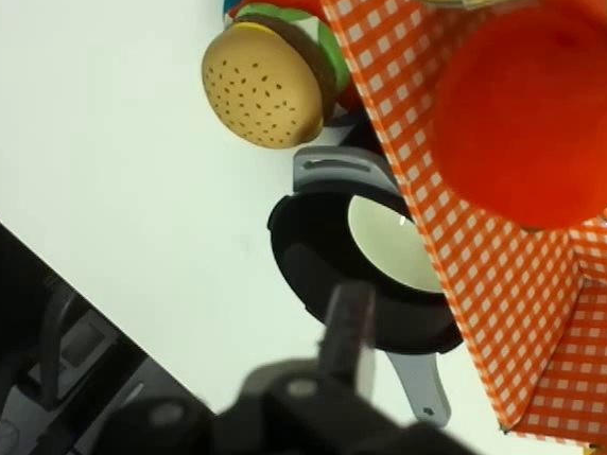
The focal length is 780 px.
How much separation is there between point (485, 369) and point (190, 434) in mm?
285

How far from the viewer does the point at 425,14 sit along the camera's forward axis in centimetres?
30.9

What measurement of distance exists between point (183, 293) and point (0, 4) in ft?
0.86

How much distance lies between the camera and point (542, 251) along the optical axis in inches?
15.50

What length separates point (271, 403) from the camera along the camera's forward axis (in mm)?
115

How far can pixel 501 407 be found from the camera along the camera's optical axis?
38.4cm

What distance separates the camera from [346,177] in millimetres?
373

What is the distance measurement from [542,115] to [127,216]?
43.7cm

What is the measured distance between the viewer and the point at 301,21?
15.00 inches

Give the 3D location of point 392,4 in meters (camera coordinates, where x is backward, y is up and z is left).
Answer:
(-0.295, 0.085, -0.034)

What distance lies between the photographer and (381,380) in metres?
0.62

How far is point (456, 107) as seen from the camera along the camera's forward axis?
284 millimetres

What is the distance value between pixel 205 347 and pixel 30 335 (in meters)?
1.12

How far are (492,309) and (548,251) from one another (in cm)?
5.5

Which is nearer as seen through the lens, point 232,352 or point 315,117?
point 315,117

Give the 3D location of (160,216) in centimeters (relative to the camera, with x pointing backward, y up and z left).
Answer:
(-61.8, 0.8, 10.6)

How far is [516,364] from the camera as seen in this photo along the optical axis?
0.39m

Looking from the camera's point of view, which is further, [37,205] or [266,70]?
[37,205]

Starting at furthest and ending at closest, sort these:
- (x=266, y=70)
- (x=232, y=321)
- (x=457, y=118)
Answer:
(x=232, y=321) > (x=266, y=70) > (x=457, y=118)

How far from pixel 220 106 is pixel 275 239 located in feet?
0.24

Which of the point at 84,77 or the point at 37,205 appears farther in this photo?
the point at 37,205

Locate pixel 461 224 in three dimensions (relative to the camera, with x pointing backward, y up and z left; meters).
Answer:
(-0.344, 0.001, -0.071)

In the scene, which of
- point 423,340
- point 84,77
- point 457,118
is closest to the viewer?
point 457,118
